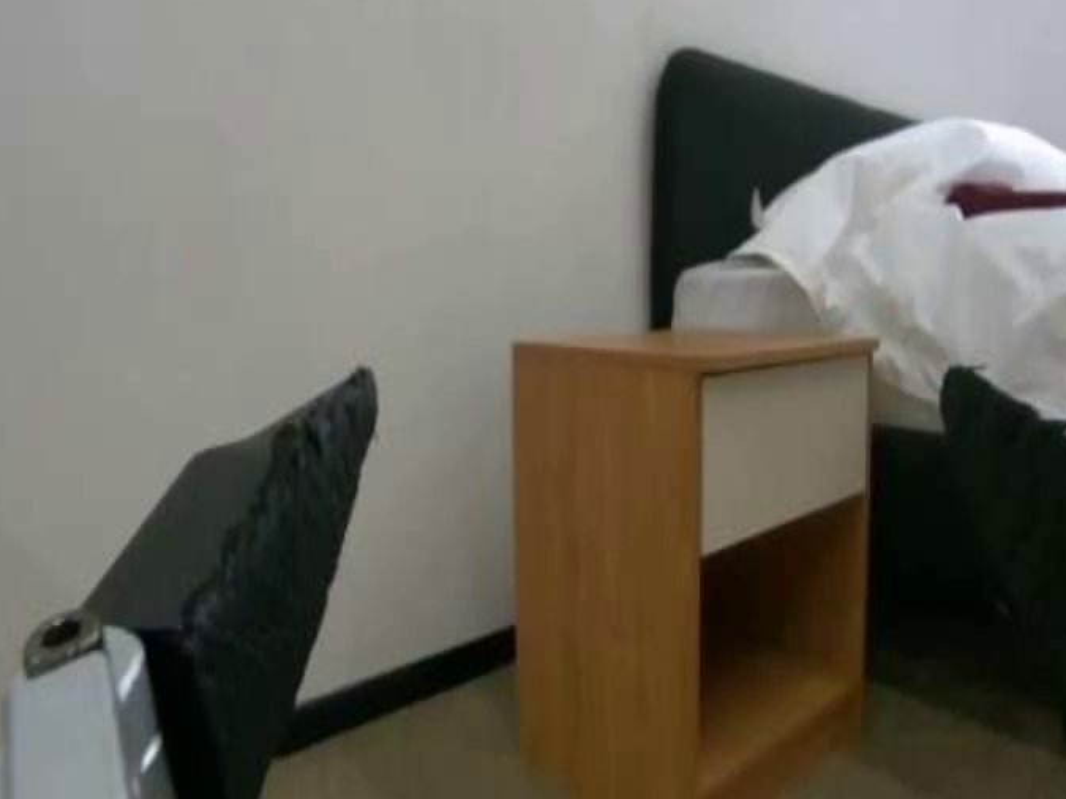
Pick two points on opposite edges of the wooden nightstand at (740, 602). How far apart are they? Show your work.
Physical size ≈ 47.7 cm
Opposite edges: (518, 602), (864, 602)
Size in the image = 864 - 518 = 346 px
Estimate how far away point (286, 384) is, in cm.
101.4
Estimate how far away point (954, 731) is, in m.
1.090
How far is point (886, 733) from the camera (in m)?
1.091
